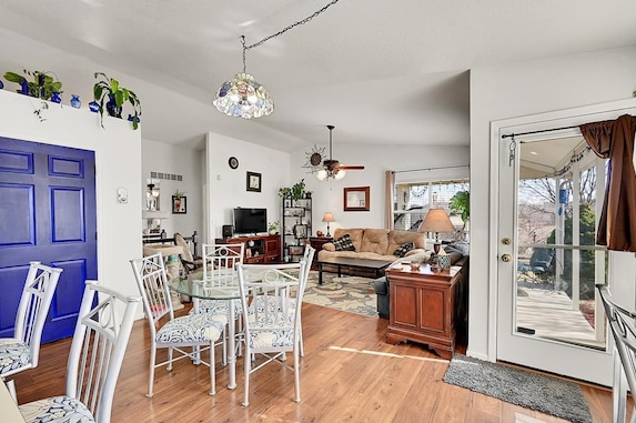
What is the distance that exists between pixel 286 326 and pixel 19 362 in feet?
4.74

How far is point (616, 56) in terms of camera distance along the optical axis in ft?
7.71

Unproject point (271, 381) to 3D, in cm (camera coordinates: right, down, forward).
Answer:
(-35, 129, 238)

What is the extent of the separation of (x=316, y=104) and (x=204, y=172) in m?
3.68

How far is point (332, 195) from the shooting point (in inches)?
317

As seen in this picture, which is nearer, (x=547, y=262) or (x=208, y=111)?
(x=547, y=262)

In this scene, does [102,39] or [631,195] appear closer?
[631,195]

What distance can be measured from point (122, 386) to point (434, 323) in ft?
8.45

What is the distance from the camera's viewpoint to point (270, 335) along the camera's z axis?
7.06 feet

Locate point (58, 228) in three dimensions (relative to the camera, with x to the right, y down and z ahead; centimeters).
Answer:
(-249, 16, 301)

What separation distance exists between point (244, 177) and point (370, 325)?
15.2ft

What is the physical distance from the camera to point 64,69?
3.42 metres

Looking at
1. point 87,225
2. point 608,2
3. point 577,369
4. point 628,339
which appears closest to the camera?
point 628,339

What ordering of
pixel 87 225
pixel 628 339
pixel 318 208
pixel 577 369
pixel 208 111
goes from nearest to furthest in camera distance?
pixel 628 339, pixel 577 369, pixel 87 225, pixel 208 111, pixel 318 208

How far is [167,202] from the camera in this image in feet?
21.2

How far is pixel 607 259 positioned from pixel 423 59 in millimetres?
2081

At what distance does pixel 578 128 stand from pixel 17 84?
5.22 meters

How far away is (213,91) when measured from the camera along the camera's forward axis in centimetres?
386

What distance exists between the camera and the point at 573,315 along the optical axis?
2503mm

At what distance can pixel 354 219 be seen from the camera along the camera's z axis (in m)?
7.76

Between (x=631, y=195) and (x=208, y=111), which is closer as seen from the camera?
(x=631, y=195)

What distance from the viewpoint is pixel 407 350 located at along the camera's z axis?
296cm

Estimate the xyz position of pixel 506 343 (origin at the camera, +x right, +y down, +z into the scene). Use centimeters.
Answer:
(158, 111, 268)
